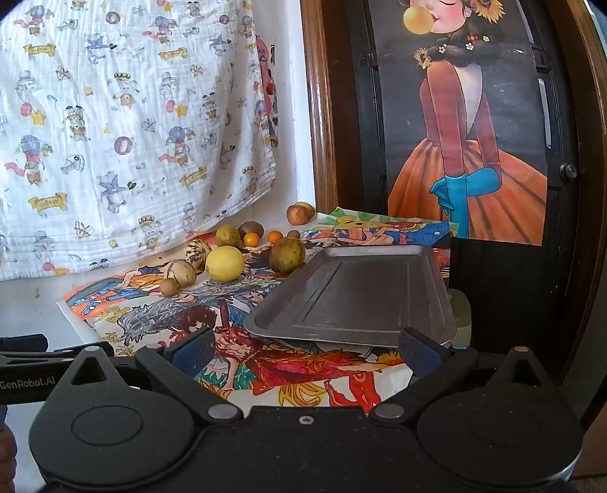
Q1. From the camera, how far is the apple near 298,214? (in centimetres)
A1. 77.4 centimeters

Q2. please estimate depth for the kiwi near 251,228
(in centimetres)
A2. 61.7 centimeters

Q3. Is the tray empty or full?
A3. Empty.

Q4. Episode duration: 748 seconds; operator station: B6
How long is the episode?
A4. The episode lasts 748 seconds.

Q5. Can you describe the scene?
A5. A robot gripper faces a surface covered with colorful illustrated sheets, where assorted round produce sits beside a metal tray. A white cloth with a cartoon print hangs on the left. Behind, a dark door carries a poster of a woman in an orange skirt and blue gloves.

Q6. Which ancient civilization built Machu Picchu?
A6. Machu Picchu was built by the Inca civilization.

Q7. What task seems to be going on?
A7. Probably sorting or moving fruit.

